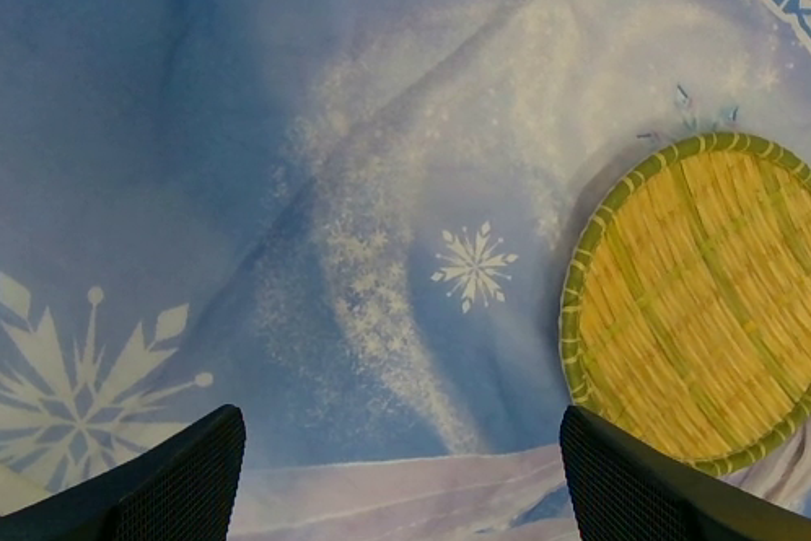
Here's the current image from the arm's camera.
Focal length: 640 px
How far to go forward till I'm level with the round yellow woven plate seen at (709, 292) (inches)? Roughly 6.0 inches.
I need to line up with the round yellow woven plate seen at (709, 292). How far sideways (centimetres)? Roughly 15.9 centimetres to the right.
